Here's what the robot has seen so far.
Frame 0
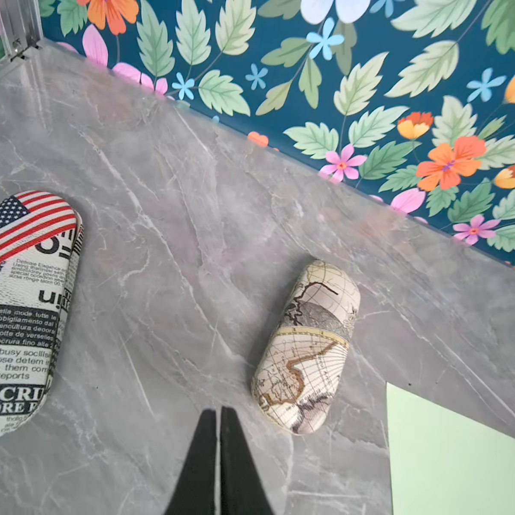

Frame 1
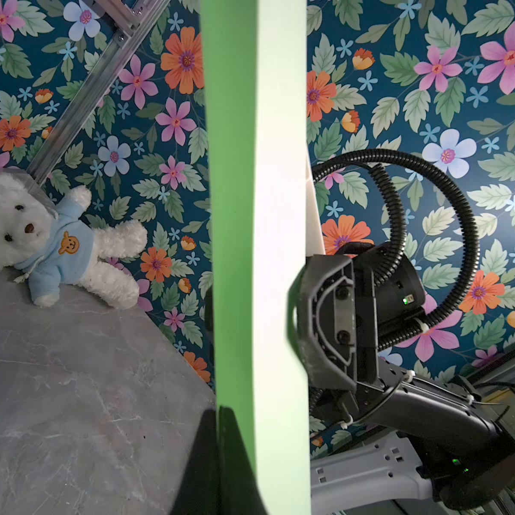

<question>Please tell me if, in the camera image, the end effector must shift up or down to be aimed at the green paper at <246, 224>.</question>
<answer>Up.</answer>
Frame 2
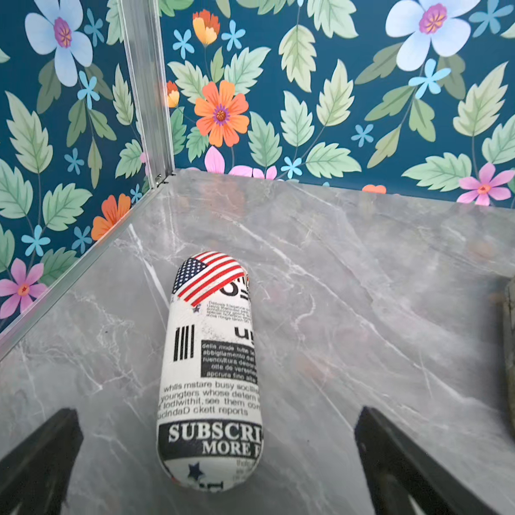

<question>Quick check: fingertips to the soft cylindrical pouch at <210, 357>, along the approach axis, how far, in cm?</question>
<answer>6.6 centimetres.</answer>
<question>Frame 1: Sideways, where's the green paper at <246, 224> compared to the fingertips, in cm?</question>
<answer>Right 0.6 centimetres.</answer>
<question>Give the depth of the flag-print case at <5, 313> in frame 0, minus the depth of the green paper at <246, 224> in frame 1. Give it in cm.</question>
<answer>10.7 centimetres.</answer>
